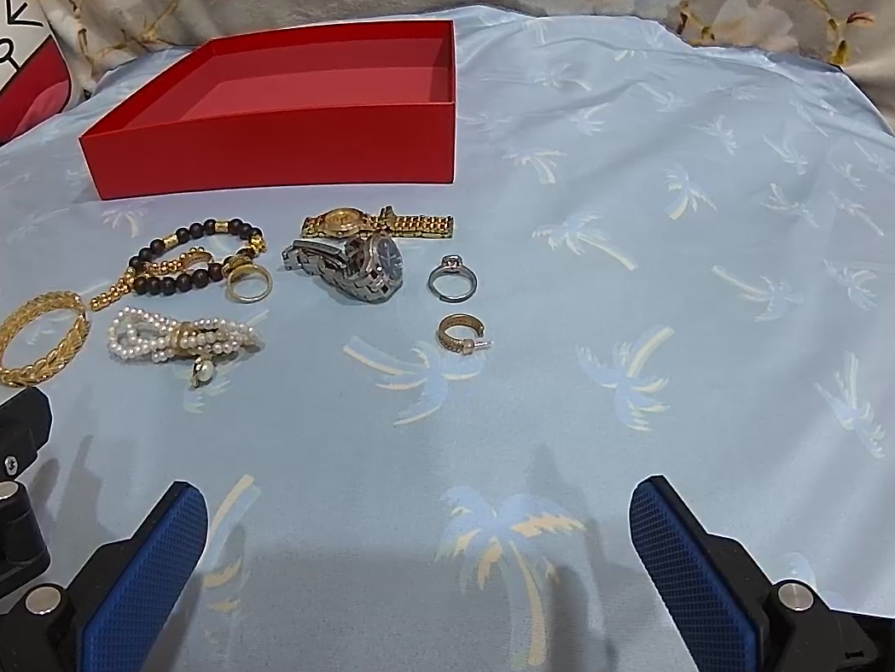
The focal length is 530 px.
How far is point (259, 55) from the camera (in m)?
0.450
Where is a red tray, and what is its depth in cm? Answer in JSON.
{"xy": [246, 84], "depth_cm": 45.1}
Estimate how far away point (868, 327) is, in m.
0.197
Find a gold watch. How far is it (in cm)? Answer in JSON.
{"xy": [337, 223], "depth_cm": 25.2}
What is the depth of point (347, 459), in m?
0.162
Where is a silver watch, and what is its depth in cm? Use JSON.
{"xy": [361, 265], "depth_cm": 21.3}
